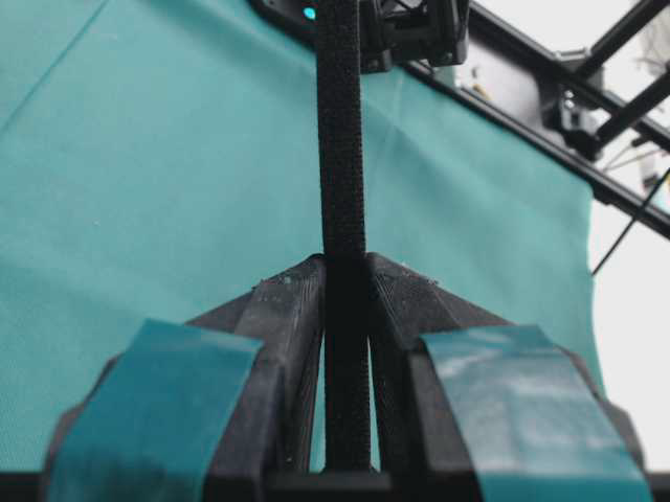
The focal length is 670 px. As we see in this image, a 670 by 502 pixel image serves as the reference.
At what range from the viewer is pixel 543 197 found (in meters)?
0.61

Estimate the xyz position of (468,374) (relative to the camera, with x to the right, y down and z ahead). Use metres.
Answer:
(0.017, 0.015, 0.078)

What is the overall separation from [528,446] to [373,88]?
1.726 feet

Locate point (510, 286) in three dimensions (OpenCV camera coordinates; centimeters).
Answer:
(14.5, 3.1, 51.8)

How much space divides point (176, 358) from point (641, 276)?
2.054ft

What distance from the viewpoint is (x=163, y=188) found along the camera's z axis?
40.6 centimetres

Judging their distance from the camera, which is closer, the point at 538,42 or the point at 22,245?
the point at 22,245

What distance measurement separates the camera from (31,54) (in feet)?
1.35

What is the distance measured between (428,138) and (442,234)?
10.3cm

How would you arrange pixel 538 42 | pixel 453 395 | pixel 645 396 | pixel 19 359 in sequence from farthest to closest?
1. pixel 538 42
2. pixel 645 396
3. pixel 19 359
4. pixel 453 395

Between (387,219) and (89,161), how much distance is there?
0.21 metres

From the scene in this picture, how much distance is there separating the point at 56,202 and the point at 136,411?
322 mm

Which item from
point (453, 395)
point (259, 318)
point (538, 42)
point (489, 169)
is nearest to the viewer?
point (453, 395)

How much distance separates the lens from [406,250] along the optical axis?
482 mm

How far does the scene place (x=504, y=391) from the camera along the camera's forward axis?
75mm

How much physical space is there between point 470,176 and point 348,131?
437 millimetres

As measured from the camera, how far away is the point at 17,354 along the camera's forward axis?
1.022 ft

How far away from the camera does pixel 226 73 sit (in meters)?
0.49

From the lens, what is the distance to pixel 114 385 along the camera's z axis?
76mm

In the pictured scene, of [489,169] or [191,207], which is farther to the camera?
[489,169]

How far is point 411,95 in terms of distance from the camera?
0.59 metres

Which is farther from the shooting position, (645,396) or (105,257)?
(645,396)

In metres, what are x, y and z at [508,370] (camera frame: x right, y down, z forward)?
(0.022, 0.015, 0.079)
